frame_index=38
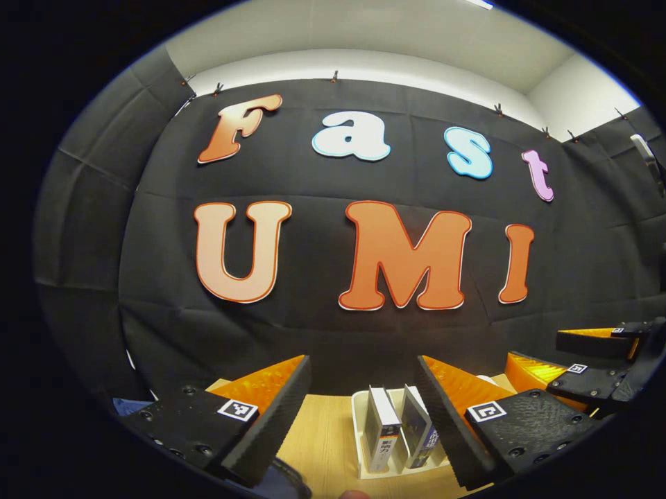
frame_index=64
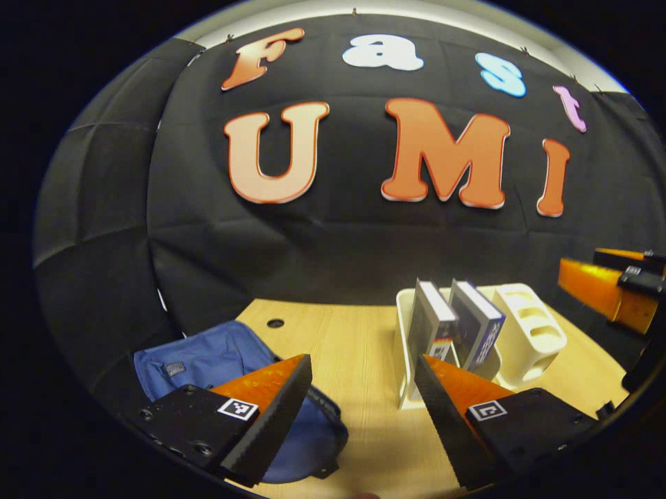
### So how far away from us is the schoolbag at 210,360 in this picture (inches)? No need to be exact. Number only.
14

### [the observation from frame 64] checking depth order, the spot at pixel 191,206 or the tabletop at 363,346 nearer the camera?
tabletop at 363,346

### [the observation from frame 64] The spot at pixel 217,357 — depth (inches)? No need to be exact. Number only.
14

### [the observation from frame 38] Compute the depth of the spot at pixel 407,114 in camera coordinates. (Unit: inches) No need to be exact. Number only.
23

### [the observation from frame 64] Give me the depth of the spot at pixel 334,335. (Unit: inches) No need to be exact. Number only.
23

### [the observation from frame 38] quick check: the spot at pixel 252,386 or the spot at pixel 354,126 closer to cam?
spot at pixel 252,386

